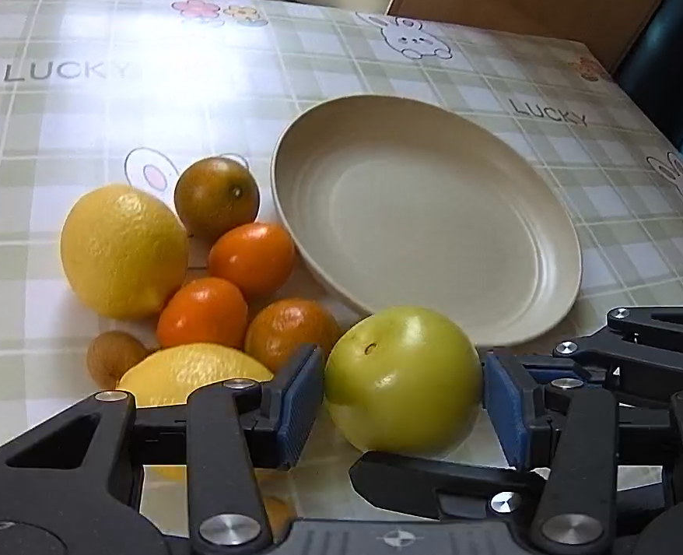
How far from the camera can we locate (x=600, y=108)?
53.7 centimetres

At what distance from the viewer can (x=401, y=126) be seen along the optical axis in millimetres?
379

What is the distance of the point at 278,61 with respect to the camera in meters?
0.41

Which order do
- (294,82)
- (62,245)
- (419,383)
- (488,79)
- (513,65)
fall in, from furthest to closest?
(513,65) > (488,79) > (294,82) > (62,245) > (419,383)

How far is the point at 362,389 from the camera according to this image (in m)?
0.14

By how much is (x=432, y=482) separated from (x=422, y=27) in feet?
1.64

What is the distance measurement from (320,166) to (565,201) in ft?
0.63

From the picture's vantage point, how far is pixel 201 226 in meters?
0.27

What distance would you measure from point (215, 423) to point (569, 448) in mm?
56

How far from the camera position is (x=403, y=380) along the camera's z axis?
0.14 metres

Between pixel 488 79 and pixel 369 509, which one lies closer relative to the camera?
pixel 369 509

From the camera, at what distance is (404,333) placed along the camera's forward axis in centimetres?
14.9

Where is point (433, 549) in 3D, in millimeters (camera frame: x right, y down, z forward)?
(10, 31, 60)

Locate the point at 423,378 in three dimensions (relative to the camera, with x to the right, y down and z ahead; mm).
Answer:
(20, 25, 142)

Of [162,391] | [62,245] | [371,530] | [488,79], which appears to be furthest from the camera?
[488,79]

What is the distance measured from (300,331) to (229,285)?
0.125 feet

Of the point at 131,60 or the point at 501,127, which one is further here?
the point at 501,127

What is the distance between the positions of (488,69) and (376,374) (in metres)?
0.44

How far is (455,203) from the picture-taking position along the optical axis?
0.36 meters

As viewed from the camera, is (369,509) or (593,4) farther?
(593,4)

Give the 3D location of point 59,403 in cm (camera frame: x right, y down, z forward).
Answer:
(-11.7, 5.4, 21.8)

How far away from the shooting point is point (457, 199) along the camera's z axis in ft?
1.20
